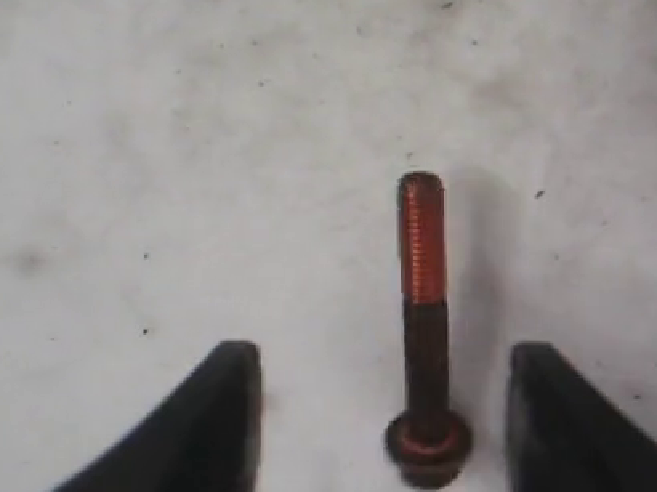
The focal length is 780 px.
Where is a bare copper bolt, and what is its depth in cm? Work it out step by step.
Location: (428, 439)
Endpoints: (428, 173), (428, 487)
Span in pixels = 487 − 173 = 314 px
Actual span ≈ 7.5 cm
Depth = focal length × actual span ÷ span in pixels = 780 × 7.5 ÷ 314 = 18.6 cm
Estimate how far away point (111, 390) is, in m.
0.209
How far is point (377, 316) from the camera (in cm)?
18.6
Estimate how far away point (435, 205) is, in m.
0.168
